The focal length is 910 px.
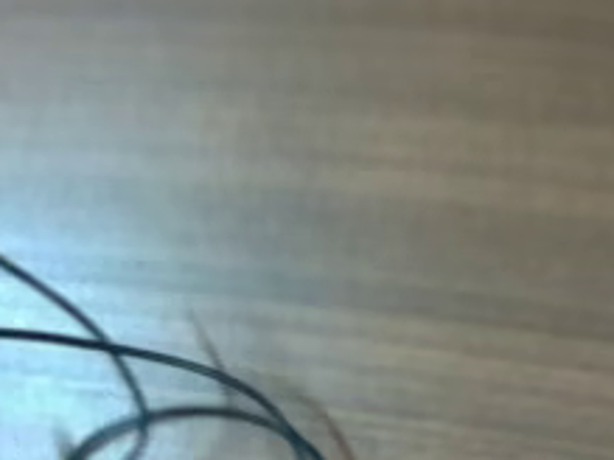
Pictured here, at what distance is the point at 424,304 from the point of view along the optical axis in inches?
14.87

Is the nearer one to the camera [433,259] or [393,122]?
[433,259]

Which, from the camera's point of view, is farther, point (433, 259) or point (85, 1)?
point (85, 1)

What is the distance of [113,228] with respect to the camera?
42.5cm

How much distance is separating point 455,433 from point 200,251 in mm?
138

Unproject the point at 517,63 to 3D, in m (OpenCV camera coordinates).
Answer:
(0.095, -0.075, 0.402)

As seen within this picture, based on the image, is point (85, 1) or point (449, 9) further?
point (85, 1)

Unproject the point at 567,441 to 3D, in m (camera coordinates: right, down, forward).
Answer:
(0.101, 0.082, 0.346)

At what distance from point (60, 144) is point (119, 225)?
0.056m

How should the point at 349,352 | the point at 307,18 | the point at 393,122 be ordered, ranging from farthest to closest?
the point at 307,18 → the point at 393,122 → the point at 349,352

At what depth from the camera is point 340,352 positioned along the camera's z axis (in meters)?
0.380

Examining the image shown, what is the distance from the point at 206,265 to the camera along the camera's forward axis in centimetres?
40.8

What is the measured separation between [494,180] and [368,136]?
6.1 centimetres

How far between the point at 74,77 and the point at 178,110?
6.1 centimetres

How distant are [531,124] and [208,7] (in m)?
0.170

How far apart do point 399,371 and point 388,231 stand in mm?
61

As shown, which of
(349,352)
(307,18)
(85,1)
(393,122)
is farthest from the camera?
(85,1)

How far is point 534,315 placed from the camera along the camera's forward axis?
36.5 cm

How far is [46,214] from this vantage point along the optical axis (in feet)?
1.433

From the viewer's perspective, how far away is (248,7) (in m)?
0.446

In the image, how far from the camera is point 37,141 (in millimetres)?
451

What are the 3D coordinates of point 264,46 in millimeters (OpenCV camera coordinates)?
(-19, -88, 437)

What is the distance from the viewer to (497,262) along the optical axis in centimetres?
37.6
